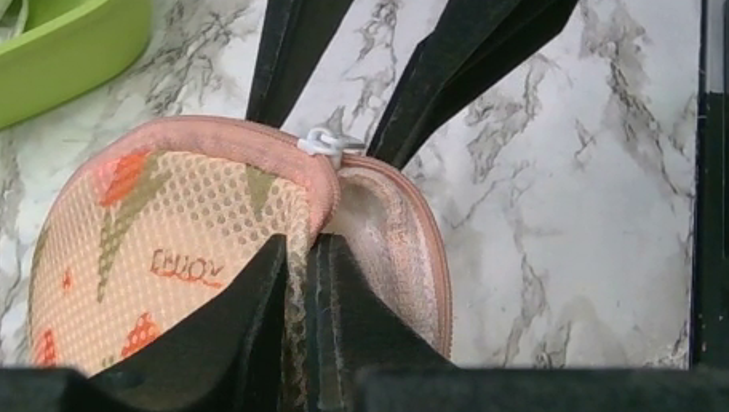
- What distance is the spot at pixel [528, 146] from the camera at? Tell me briefly.
- Maybe 40.6 cm.
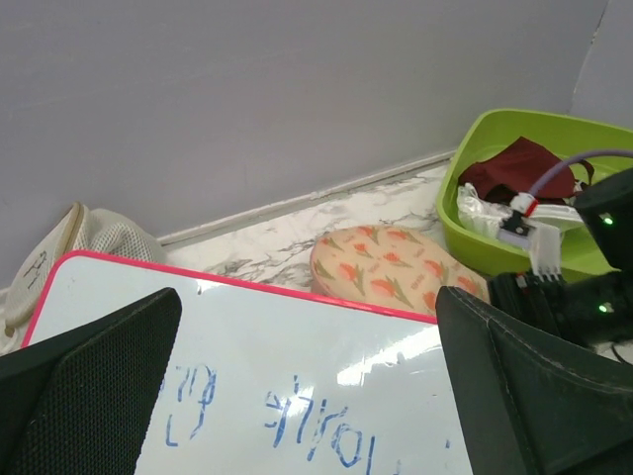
- What distance is the spot at pixel [131, 116] from the camera at? Tell me briefly.
- Maybe 53.8 cm.
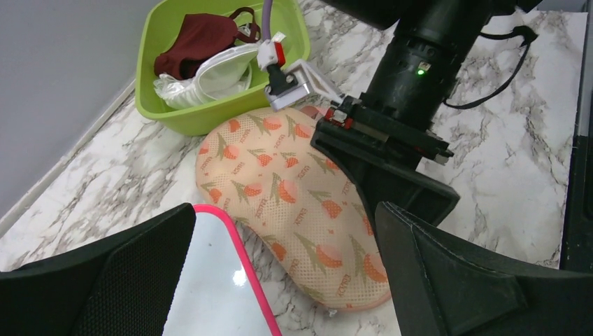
- What distance is the spot at pixel [238, 257] from the camera at? Tell me briefly.
- Maybe 21.9 cm.
